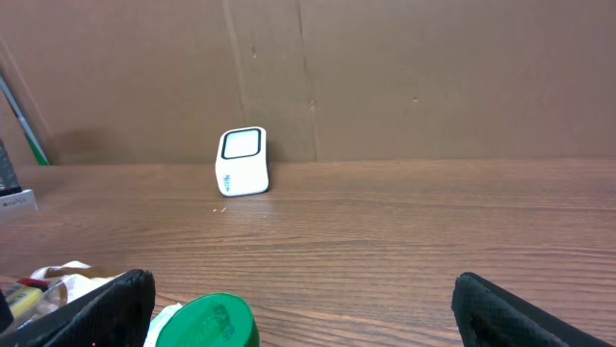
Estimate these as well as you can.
Which way, and how far, should the hand shift sideways to be centered on the green cap at [213, 322]?
Left: 6.5 centimeters
need the TCP aimed at the green cap at [213, 322], camera frame up or down?
Down
How far is the green cap at [213, 322] beyond where the jaws currently end, along the gripper axis?
Around 8.1 centimeters
